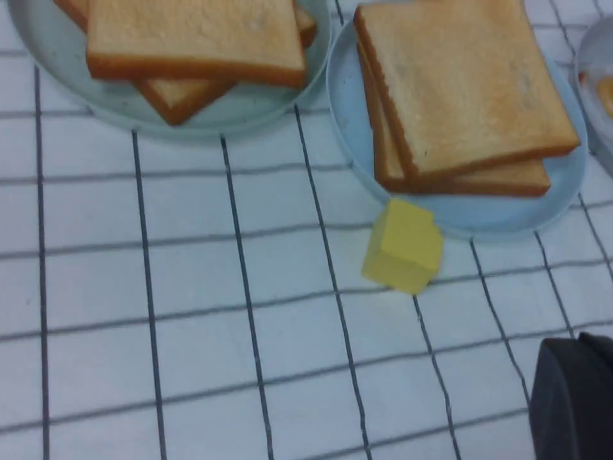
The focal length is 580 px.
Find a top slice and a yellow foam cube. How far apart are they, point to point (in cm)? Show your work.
Top slice: pixel (157, 39), depth ≈ 30.6 cm
Yellow foam cube: pixel (403, 253), depth ≈ 30.3 cm
Gap in the image plane ≈ 17.2 cm
Depth gap = 30.6 - 30.3 = 0.3 cm
Straight-line distance = √(gap in the image plane² + depth gap²) = √(17.2² + 0.3²) = 17.2 cm
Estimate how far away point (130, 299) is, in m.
0.286
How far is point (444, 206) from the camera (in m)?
0.363
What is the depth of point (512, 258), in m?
0.364
